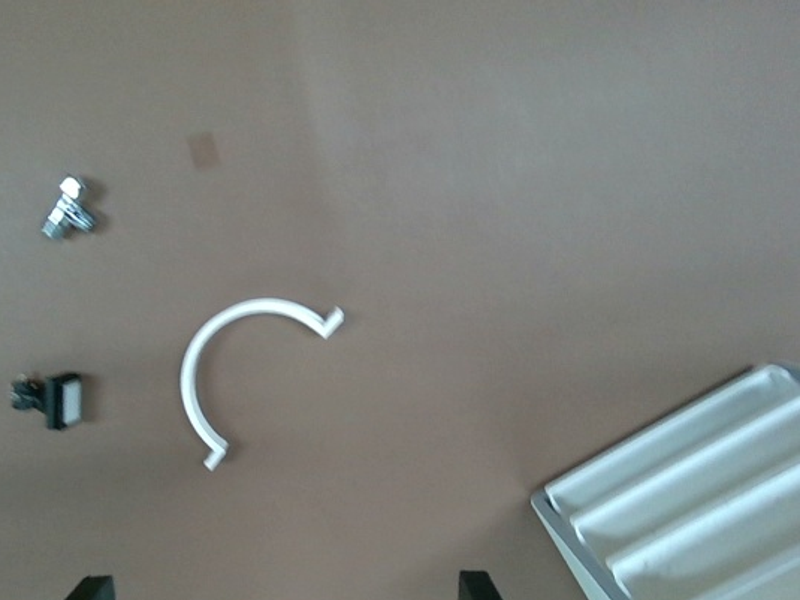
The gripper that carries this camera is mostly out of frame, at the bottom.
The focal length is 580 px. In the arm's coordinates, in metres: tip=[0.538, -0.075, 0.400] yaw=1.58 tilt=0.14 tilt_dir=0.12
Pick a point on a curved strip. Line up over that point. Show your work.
Curved strip: pixel (323, 325)
Going straight down, the gripper lands at: (308, 334)
Error right in the picture ≈ 0.015 m
Error up in the picture ≈ 0.010 m
Picture right, in the arm's axes = (cos(yaw), sin(yaw)) = (cos(1.58), sin(1.58)) = (-0.009, 1.000)
Picture up, in the arm's axes = (-sin(yaw), cos(yaw)) = (-1.000, -0.009)
Move = error right · picture right + error up · picture up = 0.015 · (-0.009, 1.000) + 0.010 · (-1.000, -0.009) = (-0.010, 0.015) m
New position = tip + move = (0.538, -0.075) + (-0.010, 0.015) = (0.528, -0.060) m
Distance to move = √((-0.010)² + 0.015²) = 0.018 m
Already lined up (within 0.02 m)? 0.018 < 0.02, so yes
